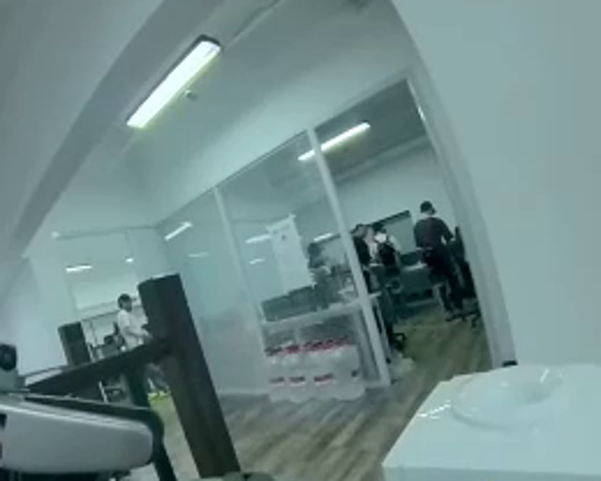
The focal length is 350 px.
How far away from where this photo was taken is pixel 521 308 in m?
0.674

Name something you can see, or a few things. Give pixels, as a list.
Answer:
- white water dispenser [518, 454]

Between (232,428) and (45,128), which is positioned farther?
(232,428)

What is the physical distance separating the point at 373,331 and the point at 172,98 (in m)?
2.547

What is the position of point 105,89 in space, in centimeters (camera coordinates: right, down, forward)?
(-78.7, -66.3, 131.7)

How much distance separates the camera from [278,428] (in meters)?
2.394

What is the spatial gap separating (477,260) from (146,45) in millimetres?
2303

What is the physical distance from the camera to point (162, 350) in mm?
1280

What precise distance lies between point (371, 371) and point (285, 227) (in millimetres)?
1460

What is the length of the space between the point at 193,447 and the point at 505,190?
4.843 ft

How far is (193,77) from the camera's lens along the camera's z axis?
263.0 cm

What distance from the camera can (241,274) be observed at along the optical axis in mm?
3526

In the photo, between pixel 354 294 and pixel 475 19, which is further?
pixel 354 294

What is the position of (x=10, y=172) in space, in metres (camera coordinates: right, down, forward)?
(-2.084, -0.593, 2.097)

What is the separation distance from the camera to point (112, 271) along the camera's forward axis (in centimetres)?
375.7

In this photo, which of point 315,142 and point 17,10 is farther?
point 315,142

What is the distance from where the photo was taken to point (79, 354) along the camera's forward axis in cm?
205.2

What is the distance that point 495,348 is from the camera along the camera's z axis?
7.496 ft
